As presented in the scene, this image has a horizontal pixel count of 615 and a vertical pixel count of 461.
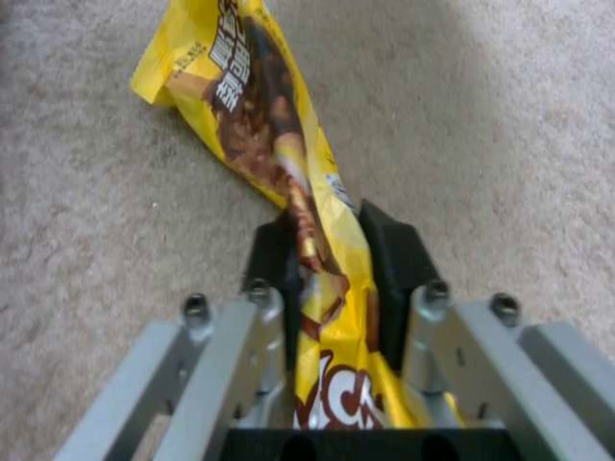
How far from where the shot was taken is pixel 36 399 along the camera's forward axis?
0.323ft

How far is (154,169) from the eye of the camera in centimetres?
13.7

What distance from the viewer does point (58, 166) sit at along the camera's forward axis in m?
0.133

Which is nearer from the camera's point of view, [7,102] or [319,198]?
[319,198]

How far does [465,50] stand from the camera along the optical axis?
20.3cm

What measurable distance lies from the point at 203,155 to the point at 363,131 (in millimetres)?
81

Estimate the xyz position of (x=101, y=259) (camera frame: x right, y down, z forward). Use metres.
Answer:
(-0.080, 0.008, 0.119)

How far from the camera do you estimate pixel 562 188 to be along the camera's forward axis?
16.4 centimetres

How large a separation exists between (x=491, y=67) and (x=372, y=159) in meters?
0.108

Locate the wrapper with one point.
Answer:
(281, 146)

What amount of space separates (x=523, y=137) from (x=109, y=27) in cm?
23.5

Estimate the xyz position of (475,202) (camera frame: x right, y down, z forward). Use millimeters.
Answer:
(81, -10, 153)

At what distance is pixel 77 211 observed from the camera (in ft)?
0.412

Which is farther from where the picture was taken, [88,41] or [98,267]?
[88,41]

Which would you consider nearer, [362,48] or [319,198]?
[319,198]

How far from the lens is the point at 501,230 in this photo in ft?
0.486

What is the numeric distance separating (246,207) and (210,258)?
0.022m

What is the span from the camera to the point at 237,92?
124 millimetres
